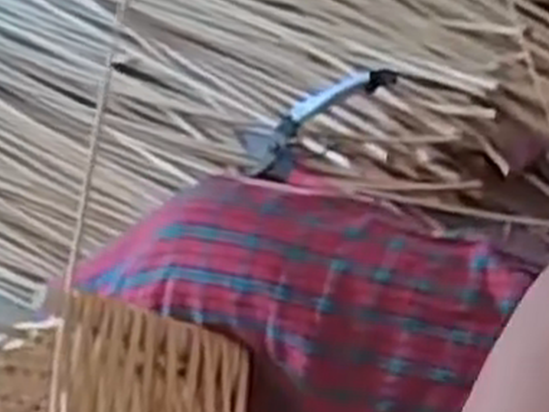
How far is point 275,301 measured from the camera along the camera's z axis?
565 mm

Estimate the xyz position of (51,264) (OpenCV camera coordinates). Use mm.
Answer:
(-226, 61, 1063)

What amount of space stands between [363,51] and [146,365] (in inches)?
24.46

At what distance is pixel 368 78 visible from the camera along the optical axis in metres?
1.029

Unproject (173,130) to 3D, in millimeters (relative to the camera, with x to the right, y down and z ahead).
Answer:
(-104, -78, 1090)

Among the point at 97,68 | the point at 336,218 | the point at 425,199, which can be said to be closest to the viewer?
the point at 336,218

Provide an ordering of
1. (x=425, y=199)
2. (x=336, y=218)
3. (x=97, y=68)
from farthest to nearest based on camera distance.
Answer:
(x=97, y=68), (x=425, y=199), (x=336, y=218)

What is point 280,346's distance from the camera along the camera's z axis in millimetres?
565

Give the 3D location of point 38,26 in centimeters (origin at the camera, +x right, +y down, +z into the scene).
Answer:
(-26.2, -19.9, 119.1)

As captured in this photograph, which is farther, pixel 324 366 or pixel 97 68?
pixel 97 68

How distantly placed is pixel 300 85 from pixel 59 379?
2.050 ft

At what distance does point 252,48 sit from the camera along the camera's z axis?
3.702ft

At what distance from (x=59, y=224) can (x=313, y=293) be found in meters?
0.564

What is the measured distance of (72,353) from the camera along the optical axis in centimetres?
53.1

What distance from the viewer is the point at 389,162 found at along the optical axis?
3.369 ft

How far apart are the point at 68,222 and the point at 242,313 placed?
0.533 m

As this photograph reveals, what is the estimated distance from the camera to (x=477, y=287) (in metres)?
0.574

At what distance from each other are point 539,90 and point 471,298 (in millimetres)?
516

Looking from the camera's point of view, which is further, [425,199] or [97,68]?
[97,68]

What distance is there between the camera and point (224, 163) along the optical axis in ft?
3.458

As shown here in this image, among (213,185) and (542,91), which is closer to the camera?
(213,185)

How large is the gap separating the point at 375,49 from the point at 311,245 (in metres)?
0.551

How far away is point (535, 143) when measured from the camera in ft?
3.332
